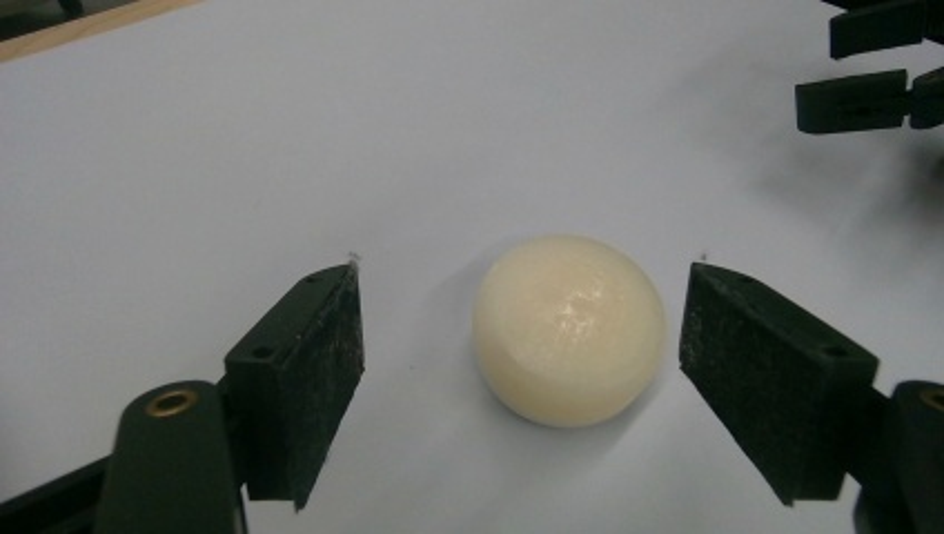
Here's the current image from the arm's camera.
> To pick up the round cream soap bar, how wide is it across?
a. 1.2 inches b. 2.5 inches c. 11.1 inches d. 5.2 inches
b.
